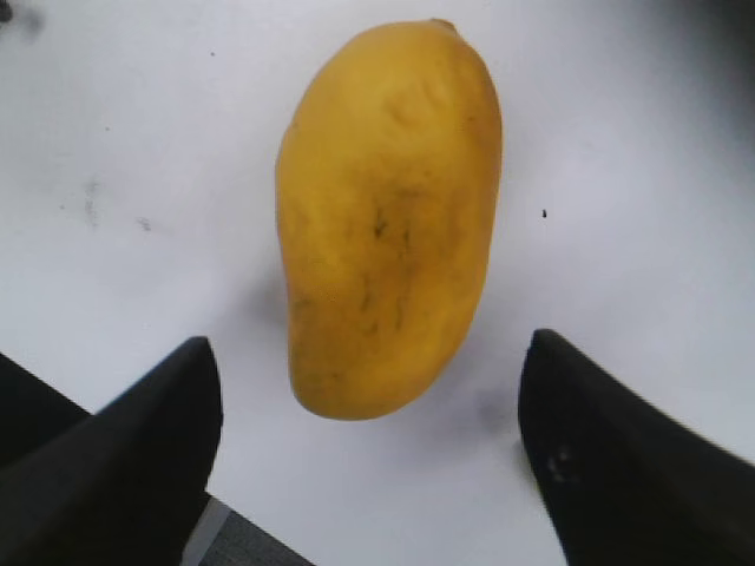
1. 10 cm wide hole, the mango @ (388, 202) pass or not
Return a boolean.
true
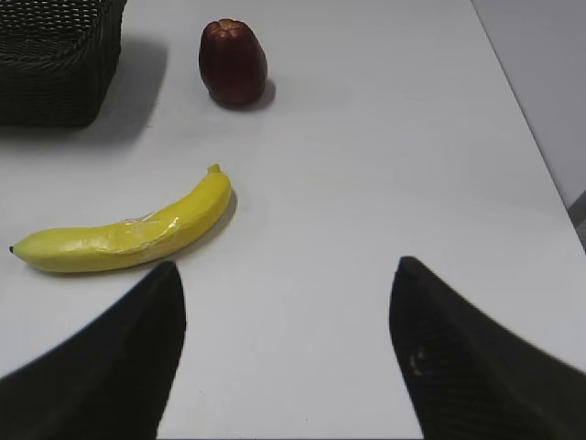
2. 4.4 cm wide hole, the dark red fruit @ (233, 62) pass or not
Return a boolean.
false
